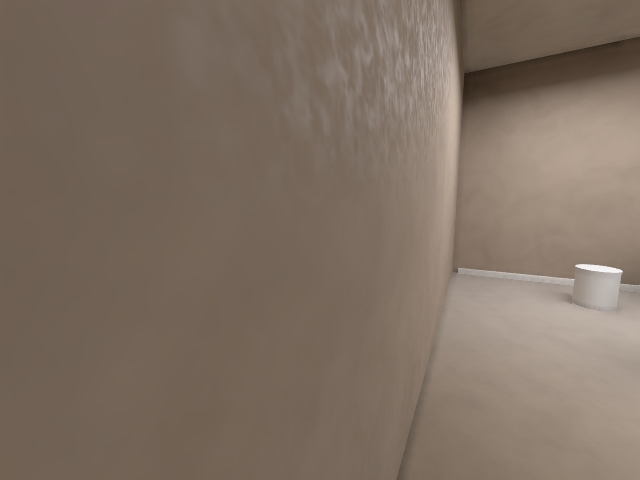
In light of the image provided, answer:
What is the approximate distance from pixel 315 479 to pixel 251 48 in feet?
1.930

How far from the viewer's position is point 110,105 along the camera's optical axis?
16.0 centimetres

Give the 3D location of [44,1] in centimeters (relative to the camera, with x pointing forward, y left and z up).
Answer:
(13.4, 13.6, 11.8)

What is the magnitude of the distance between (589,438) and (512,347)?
2.529 ft

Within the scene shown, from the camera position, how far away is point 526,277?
3487 mm

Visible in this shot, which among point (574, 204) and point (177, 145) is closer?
point (177, 145)

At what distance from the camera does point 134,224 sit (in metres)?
0.175

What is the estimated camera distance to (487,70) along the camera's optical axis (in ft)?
11.330

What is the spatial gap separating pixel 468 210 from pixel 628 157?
161.0cm

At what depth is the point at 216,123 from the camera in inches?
8.90

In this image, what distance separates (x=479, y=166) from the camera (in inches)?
142.96

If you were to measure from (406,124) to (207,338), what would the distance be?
0.828 metres

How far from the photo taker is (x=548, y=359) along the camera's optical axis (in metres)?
1.793

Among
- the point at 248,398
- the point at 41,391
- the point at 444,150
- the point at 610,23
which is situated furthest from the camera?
the point at 610,23

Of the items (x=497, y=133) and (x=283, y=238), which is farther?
(x=497, y=133)

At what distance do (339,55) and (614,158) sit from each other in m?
4.198

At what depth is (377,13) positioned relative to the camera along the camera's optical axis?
54.9cm

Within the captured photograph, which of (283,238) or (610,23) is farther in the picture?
(610,23)

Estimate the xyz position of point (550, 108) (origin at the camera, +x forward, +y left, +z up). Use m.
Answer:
(3.210, -2.733, 1.559)

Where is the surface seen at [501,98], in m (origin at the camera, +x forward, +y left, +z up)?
(3.422, -2.294, 1.789)

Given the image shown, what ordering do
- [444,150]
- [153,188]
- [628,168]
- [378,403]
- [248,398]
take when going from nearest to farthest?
[153,188] < [248,398] < [378,403] < [444,150] < [628,168]

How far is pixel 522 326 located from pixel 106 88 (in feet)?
9.484

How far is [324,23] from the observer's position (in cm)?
36.9
